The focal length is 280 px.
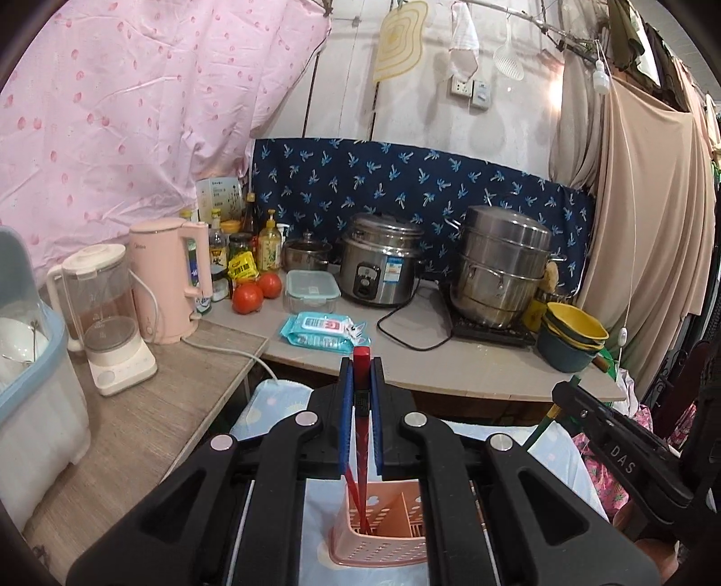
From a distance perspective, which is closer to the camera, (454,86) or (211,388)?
(211,388)

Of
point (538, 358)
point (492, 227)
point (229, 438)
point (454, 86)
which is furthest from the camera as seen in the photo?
point (454, 86)

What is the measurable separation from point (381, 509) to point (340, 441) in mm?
263

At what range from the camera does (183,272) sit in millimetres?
476

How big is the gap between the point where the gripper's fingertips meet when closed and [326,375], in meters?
0.480

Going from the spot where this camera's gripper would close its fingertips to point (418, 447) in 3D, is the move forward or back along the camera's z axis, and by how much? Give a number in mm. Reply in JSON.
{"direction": "back", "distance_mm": 63}

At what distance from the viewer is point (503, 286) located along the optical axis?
67.1 cm

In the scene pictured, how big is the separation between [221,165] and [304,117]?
418 millimetres

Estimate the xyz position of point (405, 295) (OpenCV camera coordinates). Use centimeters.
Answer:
(14.0, 1.1, 87.9)

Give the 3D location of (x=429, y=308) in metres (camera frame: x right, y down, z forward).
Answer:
(0.232, 0.055, 0.924)

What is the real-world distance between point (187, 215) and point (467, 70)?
1.042m

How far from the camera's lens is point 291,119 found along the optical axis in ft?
3.309

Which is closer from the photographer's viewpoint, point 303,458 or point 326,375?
point 303,458

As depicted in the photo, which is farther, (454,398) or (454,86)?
(454,86)

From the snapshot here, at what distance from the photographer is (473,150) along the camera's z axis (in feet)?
3.212

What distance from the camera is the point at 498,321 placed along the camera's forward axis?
729 mm

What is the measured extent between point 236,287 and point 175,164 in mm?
424

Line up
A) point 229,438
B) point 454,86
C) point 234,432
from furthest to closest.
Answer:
point 454,86 > point 234,432 > point 229,438

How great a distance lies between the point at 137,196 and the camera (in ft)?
1.616

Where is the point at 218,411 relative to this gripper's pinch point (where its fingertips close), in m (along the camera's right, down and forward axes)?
(-0.232, 0.159, 0.247)

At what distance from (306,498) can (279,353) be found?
335 mm

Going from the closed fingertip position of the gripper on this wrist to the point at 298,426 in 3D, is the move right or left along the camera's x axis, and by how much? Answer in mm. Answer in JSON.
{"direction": "left", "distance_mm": 18}

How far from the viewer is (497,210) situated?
0.669 metres

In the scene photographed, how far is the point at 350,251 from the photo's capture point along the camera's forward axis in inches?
32.24

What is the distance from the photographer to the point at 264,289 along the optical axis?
2.563 ft

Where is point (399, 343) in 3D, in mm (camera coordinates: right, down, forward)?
(95, 130, 690)

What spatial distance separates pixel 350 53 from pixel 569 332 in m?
1.325
